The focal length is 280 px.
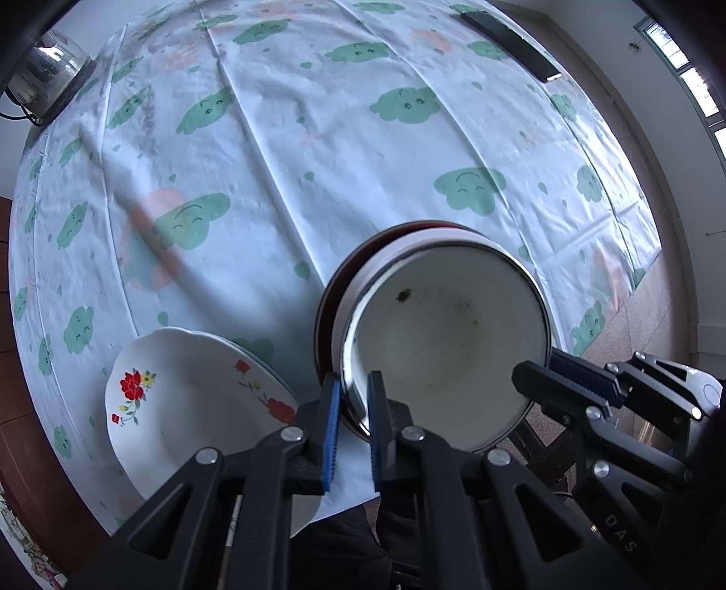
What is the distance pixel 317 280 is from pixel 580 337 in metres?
0.253

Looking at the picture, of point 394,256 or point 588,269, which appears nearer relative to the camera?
point 394,256

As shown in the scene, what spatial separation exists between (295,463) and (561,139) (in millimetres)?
373

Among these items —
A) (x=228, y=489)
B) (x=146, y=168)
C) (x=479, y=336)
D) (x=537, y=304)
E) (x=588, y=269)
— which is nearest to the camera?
(x=228, y=489)

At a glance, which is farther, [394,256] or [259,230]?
[259,230]

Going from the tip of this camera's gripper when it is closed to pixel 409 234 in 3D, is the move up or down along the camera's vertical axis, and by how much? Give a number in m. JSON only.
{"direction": "up", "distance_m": 0.070}

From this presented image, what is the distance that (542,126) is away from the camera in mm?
204

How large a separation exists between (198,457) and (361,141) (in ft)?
0.744

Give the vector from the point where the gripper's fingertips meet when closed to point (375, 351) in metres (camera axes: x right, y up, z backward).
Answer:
(0.012, 0.011, -0.030)

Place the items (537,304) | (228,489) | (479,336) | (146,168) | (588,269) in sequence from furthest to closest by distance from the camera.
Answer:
(588,269)
(146,168)
(479,336)
(537,304)
(228,489)

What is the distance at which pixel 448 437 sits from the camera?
0.441ft

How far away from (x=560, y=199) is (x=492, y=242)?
184mm

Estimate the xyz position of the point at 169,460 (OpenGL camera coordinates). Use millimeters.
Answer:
(-157, -127, -169)

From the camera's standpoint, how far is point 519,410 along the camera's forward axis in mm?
120

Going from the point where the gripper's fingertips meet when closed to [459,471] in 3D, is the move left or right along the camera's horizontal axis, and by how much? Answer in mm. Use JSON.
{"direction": "right", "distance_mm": 30}

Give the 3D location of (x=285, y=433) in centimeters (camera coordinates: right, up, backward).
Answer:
(-2.1, -3.8, -7.8)

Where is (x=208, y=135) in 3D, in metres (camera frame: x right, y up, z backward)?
(-0.130, 0.155, -0.186)

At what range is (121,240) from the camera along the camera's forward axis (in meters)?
0.182

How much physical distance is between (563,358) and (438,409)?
0.078m

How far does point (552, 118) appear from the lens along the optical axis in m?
0.205

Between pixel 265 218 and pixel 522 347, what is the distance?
190mm

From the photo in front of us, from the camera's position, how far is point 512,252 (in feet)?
0.658

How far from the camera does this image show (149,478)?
15.2cm

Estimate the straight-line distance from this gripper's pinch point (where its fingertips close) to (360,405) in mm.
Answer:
15

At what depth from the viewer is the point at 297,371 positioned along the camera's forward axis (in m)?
0.189

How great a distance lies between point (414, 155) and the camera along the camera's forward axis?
0.196 m

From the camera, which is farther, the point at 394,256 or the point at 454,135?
the point at 454,135
